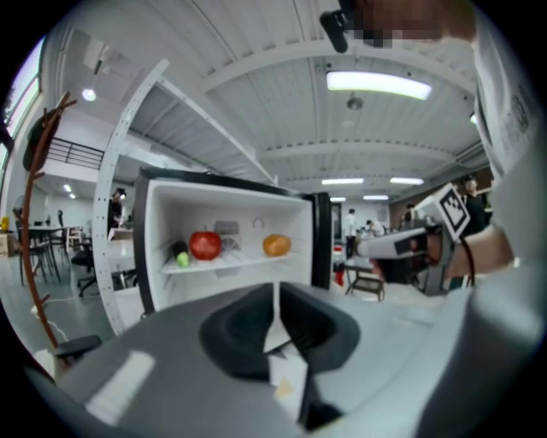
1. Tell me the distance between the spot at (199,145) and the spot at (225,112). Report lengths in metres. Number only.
0.984
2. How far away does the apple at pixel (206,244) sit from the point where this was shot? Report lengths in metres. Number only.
0.275
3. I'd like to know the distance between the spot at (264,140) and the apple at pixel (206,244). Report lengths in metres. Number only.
2.702
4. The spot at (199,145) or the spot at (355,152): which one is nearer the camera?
spot at (199,145)
